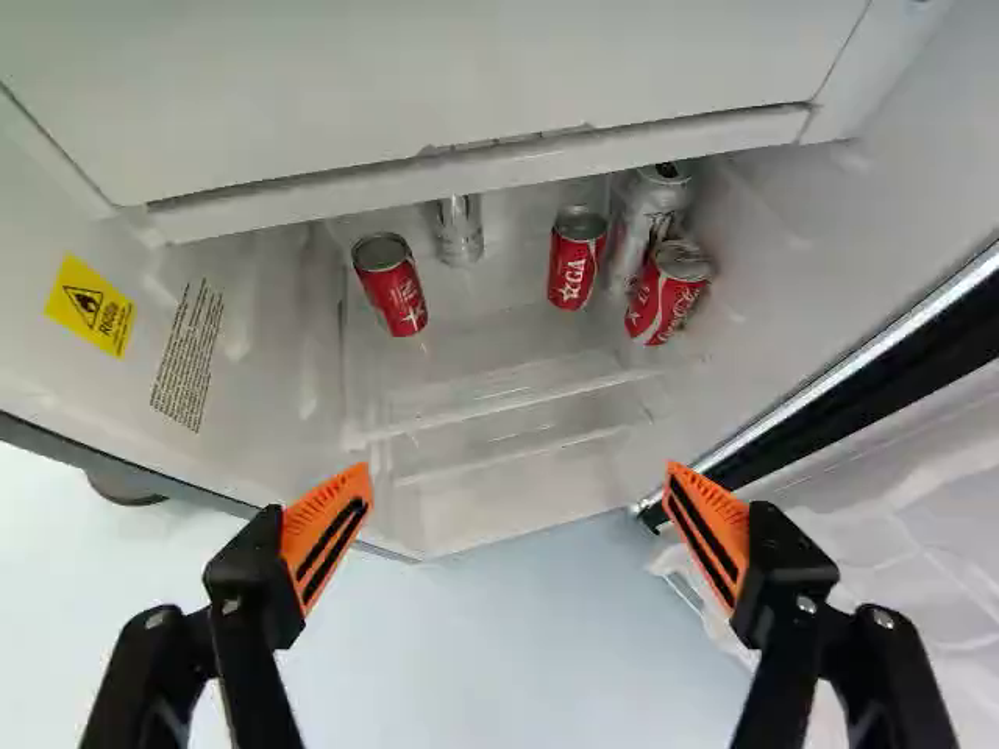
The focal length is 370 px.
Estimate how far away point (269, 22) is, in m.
0.111
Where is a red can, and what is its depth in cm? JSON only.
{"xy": [581, 227], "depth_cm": 37.4}
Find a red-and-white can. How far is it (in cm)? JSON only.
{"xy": [383, 256], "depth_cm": 35.4}
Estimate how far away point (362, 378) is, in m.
0.469
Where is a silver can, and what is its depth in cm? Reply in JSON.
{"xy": [456, 217], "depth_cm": 41.8}
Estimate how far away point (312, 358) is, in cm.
34.0
